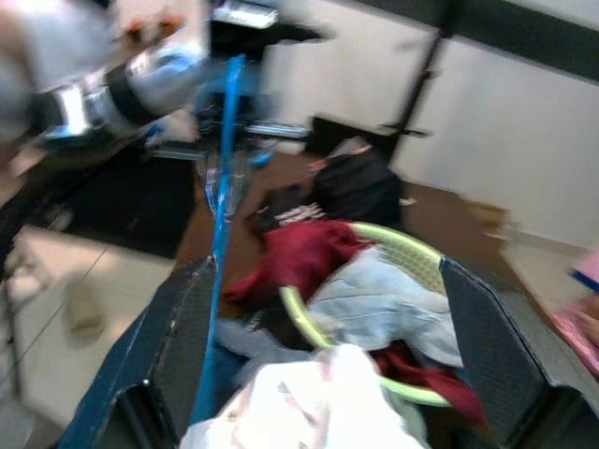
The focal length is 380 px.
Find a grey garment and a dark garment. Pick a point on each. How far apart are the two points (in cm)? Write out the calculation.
Grey garment: pixel (372, 306), depth ≈ 45.8 cm
Dark garment: pixel (304, 250), depth ≈ 53.2 cm
Gap in the image plane ≈ 10.2 cm
Depth gap = 53.2 − 45.8 = 7.4 cm
Straight-line distance = √(gap in the image plane² + depth gap²) = √(10.2² + 7.4²) = 12.6 cm
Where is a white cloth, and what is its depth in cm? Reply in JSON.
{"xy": [323, 402], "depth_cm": 28.6}
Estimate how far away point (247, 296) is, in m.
0.539
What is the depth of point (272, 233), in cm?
55.5
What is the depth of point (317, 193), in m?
0.675
